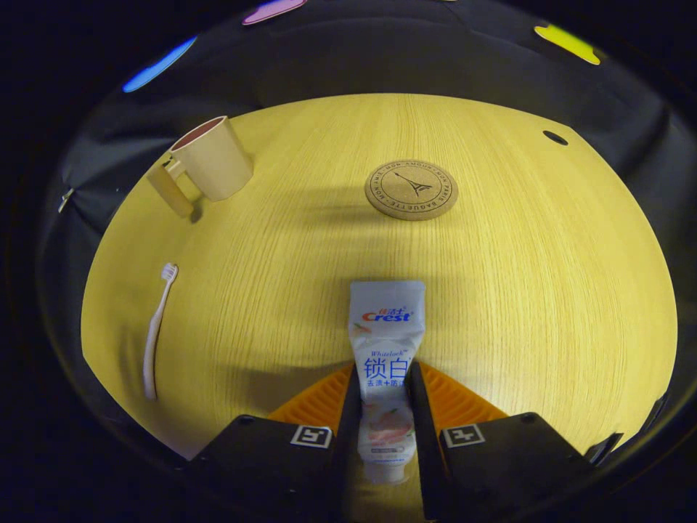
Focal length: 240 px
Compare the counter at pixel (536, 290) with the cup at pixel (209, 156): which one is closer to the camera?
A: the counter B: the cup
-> A
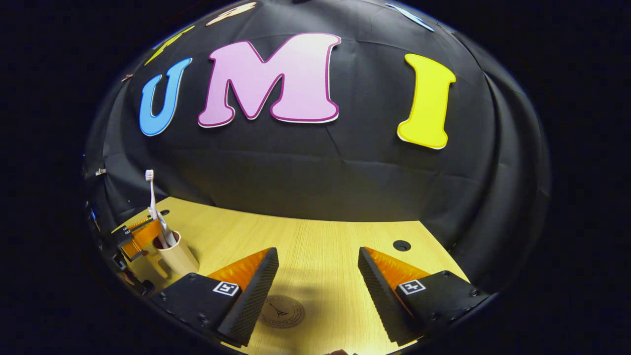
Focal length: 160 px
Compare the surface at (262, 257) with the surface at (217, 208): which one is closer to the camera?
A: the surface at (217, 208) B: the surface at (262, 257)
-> B
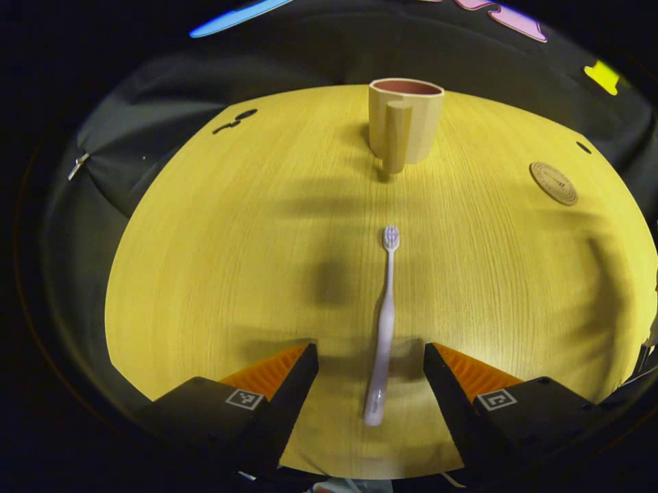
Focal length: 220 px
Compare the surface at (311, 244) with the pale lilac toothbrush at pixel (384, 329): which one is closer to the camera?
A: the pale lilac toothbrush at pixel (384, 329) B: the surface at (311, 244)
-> A
